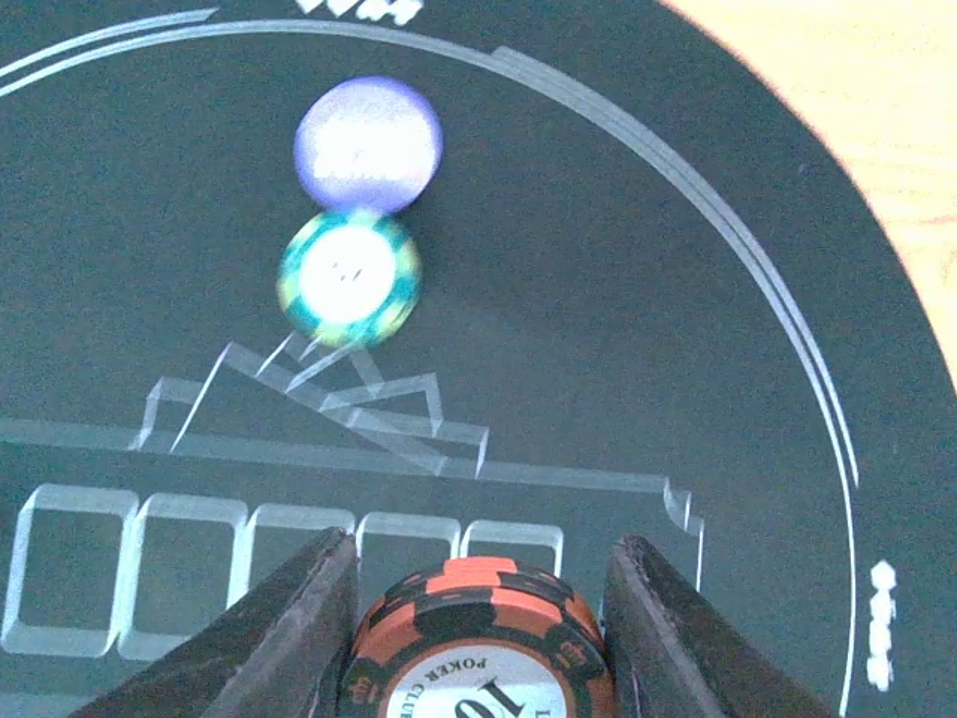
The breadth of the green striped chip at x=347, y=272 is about 4.2 centimetres.
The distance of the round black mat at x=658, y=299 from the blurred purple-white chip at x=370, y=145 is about 11.3 centimetres.
